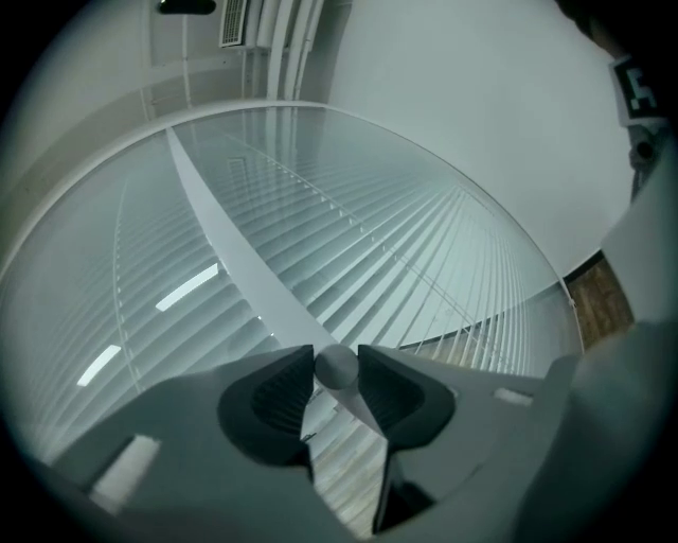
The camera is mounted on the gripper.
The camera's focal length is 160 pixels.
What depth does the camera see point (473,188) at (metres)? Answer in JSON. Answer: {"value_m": 0.473}
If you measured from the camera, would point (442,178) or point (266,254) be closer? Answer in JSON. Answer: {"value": "point (266,254)"}
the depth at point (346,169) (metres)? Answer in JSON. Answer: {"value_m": 0.313}
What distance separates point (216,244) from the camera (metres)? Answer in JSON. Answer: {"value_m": 0.123}
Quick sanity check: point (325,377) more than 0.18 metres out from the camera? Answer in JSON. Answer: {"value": false}
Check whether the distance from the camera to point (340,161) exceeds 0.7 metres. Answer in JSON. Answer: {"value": false}
